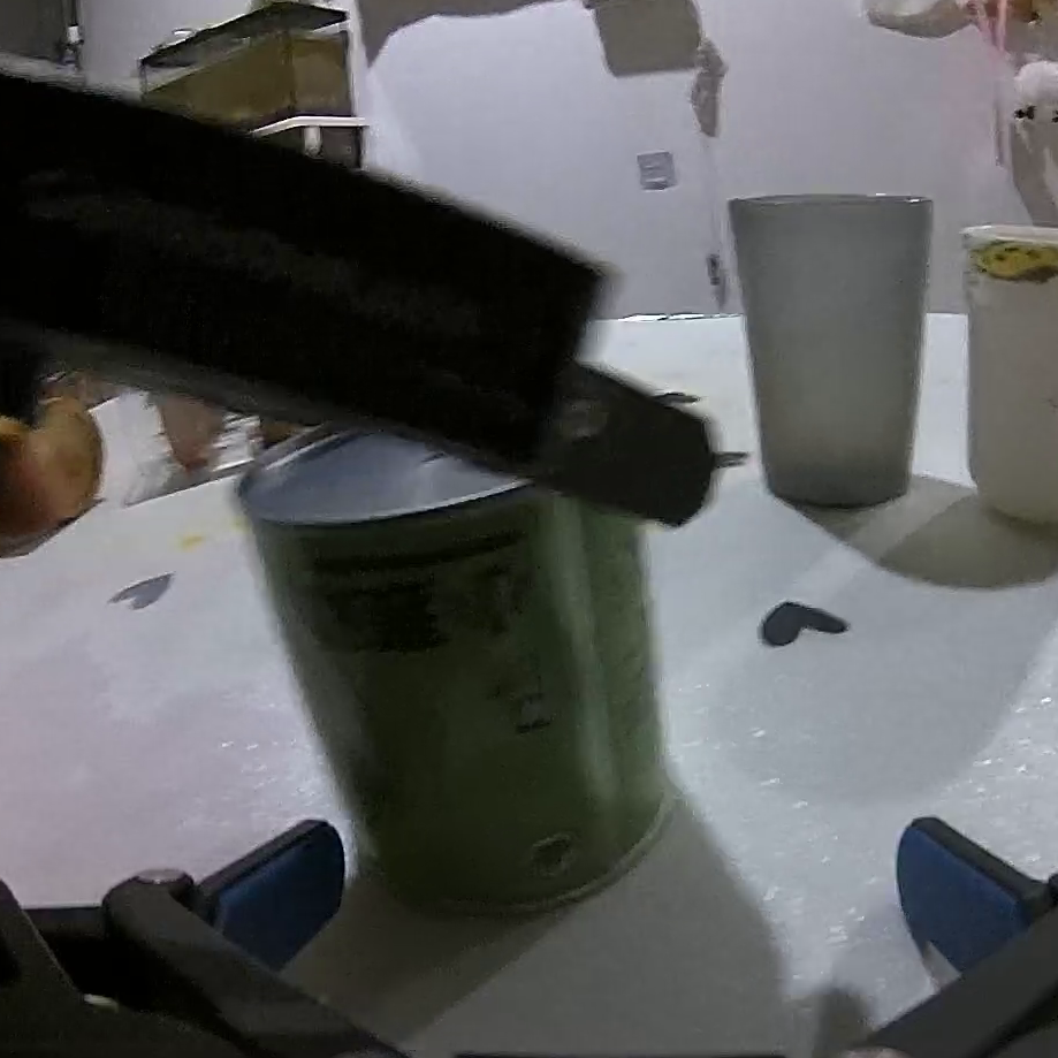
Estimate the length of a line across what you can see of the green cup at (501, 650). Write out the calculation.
Physical size ≈ 6.2 cm
Edges: (306, 713), (652, 603)
Apparent size = √((652 - 306)² + (713 - 603)²) = 363 px
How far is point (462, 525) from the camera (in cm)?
11.5
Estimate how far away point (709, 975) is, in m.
0.14
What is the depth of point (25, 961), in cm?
6.1
